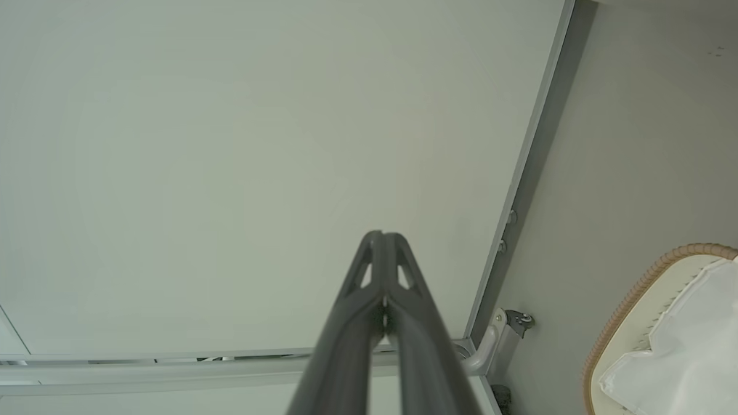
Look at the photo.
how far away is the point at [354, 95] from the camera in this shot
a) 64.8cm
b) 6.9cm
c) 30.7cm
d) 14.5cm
a) 64.8cm
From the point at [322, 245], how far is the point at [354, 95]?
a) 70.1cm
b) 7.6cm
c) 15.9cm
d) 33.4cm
d) 33.4cm
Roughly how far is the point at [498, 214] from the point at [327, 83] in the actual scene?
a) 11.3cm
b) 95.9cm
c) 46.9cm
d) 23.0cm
c) 46.9cm
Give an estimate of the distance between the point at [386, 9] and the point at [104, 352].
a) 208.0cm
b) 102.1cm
b) 102.1cm
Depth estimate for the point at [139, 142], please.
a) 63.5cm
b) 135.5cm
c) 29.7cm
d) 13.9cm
a) 63.5cm
